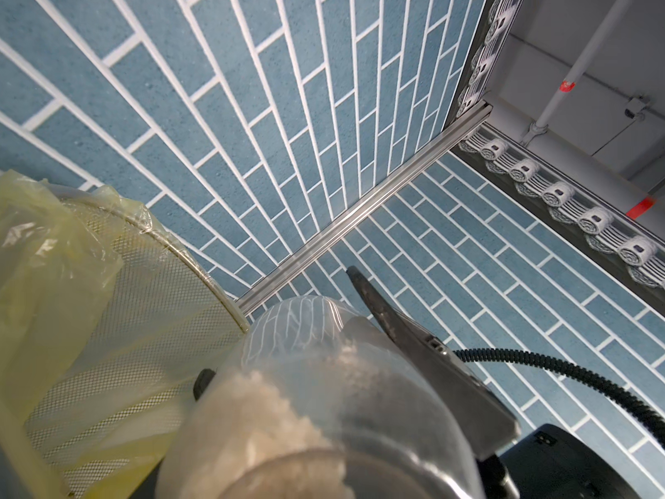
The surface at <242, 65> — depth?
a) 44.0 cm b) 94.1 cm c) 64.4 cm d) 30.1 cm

d

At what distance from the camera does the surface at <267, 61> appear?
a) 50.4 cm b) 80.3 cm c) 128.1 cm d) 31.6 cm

d

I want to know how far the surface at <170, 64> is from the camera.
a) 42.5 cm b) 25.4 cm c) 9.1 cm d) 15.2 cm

b

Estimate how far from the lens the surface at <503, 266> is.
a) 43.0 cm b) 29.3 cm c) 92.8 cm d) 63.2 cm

d

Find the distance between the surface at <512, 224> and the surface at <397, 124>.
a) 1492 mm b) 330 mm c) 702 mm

b

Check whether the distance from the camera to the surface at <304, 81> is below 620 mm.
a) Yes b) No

a

